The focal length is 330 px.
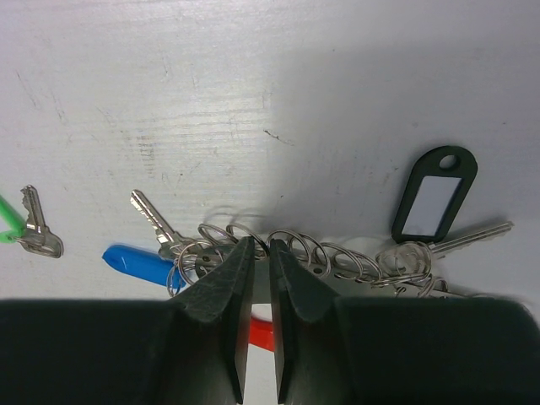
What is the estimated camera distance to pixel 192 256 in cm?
17.3

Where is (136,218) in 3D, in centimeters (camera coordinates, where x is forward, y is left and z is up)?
(16.6, 6.6, -0.9)

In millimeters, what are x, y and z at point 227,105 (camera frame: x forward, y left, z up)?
(121, 15, 35)

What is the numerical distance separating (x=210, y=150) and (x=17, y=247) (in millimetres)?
155

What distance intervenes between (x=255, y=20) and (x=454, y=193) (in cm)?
9.4

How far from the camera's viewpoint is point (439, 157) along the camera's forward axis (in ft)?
0.375

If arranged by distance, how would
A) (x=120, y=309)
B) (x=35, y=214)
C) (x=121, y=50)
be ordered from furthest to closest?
(x=35, y=214), (x=121, y=50), (x=120, y=309)

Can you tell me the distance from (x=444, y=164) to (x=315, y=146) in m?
0.046

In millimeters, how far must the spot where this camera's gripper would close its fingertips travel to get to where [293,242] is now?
16

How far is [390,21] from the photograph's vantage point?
0.313 feet

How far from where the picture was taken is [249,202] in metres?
0.147

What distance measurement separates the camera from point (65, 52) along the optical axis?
4.67 inches

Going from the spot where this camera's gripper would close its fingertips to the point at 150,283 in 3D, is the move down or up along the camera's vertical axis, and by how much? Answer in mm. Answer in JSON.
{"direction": "down", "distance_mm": 30}

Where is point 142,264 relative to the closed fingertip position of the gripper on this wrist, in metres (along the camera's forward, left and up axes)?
(0.032, 0.066, -0.016)

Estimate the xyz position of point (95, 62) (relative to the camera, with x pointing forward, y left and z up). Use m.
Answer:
(0.119, 0.062, 0.050)

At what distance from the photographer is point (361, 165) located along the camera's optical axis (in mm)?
126

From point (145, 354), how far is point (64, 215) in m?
0.174

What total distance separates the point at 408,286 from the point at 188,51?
136 millimetres

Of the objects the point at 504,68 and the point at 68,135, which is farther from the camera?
the point at 68,135

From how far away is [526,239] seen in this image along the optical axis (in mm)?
133

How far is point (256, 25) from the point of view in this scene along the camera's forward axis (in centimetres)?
10.2

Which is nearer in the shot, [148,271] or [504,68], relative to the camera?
[504,68]

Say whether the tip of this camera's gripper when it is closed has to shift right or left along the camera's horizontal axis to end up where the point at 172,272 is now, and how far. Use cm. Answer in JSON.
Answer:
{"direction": "left", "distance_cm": 4.9}

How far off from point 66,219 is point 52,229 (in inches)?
0.60

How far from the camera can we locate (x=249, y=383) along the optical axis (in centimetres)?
26.0

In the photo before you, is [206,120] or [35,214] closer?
[206,120]

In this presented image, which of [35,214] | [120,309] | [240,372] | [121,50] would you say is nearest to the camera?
[120,309]
